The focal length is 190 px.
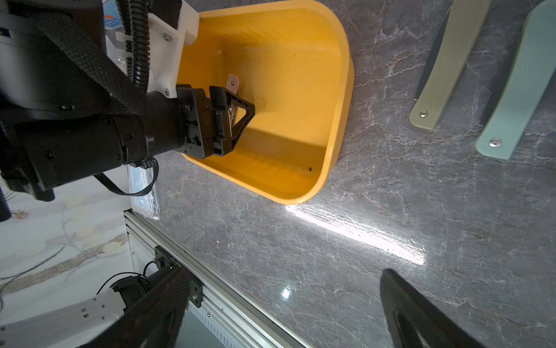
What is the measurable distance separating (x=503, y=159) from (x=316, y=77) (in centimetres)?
17.3

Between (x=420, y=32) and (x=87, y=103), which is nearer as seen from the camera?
(x=87, y=103)

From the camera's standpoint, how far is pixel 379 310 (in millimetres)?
232

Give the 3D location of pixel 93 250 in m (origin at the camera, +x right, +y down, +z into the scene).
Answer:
(-0.611, 0.247, 0.633)

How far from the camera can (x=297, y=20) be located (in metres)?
0.170

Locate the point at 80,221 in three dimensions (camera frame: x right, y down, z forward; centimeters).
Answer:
(-60.9, 14.9, 59.1)

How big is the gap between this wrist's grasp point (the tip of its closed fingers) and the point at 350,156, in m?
0.156

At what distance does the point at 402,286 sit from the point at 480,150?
141 millimetres

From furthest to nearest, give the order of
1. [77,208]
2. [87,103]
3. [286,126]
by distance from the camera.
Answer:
[77,208], [286,126], [87,103]

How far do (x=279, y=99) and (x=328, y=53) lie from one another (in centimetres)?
7.3

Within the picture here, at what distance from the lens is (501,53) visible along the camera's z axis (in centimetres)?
14.2

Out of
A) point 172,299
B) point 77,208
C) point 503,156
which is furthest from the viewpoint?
point 77,208

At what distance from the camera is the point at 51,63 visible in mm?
105

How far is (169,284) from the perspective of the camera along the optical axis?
0.082 meters

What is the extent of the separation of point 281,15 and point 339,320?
0.340 meters

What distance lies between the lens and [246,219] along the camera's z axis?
13.02 inches

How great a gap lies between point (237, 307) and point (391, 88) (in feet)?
1.439

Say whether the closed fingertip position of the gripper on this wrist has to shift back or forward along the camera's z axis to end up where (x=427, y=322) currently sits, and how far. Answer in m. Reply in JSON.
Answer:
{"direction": "back", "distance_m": 0.029}

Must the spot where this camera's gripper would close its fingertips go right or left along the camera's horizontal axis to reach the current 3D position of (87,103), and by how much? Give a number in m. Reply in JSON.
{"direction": "left", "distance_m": 0.125}

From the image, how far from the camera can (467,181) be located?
0.547 ft

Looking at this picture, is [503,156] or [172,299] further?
[503,156]

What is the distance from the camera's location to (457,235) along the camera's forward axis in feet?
0.583

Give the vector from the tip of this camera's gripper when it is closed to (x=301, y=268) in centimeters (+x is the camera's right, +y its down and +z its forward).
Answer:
(2.9, 8.5, 19.1)

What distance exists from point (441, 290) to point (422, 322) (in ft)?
0.580

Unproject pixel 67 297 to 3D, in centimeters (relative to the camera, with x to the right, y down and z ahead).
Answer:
(-66.9, 37.3, 61.0)

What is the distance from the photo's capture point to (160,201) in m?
0.501

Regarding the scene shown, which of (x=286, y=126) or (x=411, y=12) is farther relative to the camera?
(x=286, y=126)
